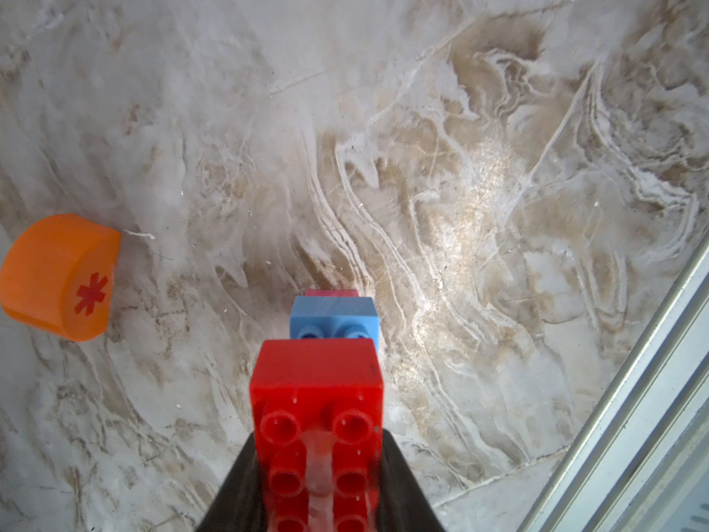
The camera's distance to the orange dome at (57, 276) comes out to 13.3 cm.
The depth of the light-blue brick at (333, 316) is 10.3 cm.
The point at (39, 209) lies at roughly 15.7 cm from the camera.
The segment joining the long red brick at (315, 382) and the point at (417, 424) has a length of 16.8 cm.
